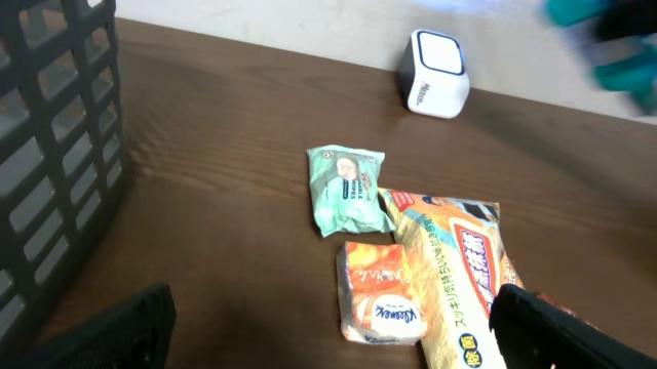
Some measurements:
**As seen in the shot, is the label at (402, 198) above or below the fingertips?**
Above.

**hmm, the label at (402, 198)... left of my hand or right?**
Right.

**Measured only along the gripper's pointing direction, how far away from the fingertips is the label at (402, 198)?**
20.8 cm.

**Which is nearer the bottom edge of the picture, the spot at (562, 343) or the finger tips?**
The spot at (562, 343).

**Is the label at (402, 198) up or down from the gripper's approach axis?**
Down.

